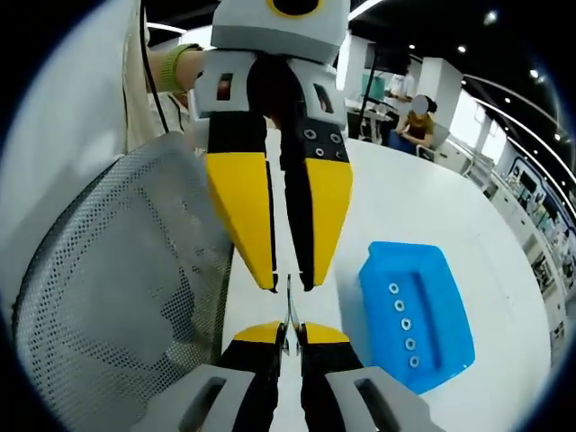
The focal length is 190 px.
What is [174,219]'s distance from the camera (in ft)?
0.57

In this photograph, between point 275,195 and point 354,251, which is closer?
point 354,251

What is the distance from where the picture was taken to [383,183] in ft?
1.35

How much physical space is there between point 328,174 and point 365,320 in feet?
0.60

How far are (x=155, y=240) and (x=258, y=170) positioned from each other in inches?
6.12

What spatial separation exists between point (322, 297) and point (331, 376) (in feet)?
0.51

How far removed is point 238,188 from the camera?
58 millimetres

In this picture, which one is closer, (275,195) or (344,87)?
(275,195)

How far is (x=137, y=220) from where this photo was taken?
0.14 meters

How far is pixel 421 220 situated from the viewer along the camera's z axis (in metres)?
0.33

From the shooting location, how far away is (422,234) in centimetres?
29.9

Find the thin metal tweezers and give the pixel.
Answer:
(291, 305)

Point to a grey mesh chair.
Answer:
[118,298]

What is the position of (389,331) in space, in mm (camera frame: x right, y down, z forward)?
(88, 91, 135)

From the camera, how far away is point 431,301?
189 millimetres

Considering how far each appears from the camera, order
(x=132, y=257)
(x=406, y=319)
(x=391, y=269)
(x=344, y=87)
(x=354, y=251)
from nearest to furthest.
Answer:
(x=132, y=257), (x=406, y=319), (x=391, y=269), (x=354, y=251), (x=344, y=87)

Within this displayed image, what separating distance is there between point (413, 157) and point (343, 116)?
778mm

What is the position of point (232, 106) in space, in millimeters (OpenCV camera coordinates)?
(-24, -50, 64)

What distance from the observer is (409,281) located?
22.1cm
